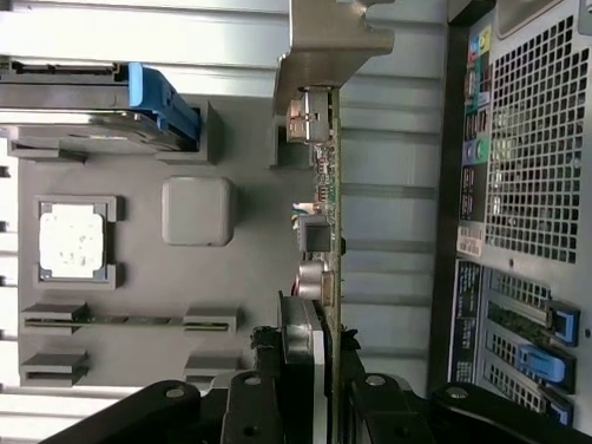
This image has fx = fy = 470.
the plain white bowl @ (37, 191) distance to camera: Not in the image.
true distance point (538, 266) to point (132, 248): 25.4 centimetres.
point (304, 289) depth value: 15.5 centimetres.
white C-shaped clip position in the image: Not in frame.
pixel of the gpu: (330, 215)
